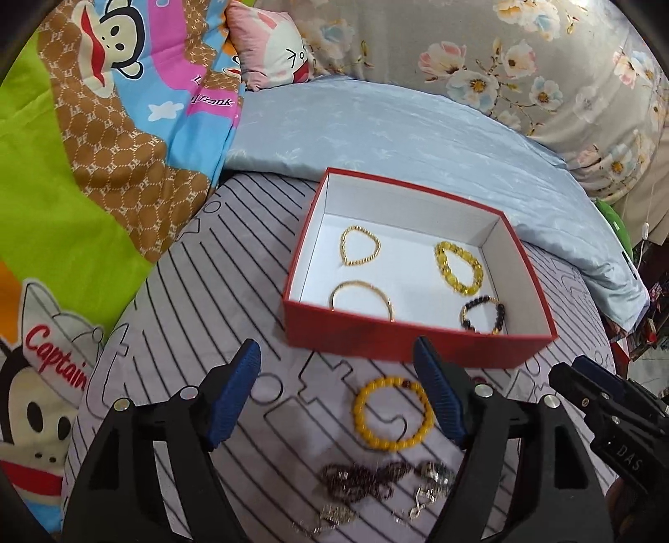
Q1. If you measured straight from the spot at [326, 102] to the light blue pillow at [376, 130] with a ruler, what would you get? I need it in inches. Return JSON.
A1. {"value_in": 8.4}

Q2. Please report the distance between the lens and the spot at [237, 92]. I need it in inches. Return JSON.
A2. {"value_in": 16.9}

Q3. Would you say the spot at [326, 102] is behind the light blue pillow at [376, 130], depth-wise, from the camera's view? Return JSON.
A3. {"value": true}

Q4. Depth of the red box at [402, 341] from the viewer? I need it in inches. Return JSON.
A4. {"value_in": 6.5}

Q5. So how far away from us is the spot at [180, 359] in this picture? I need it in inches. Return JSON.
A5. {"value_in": 6.8}

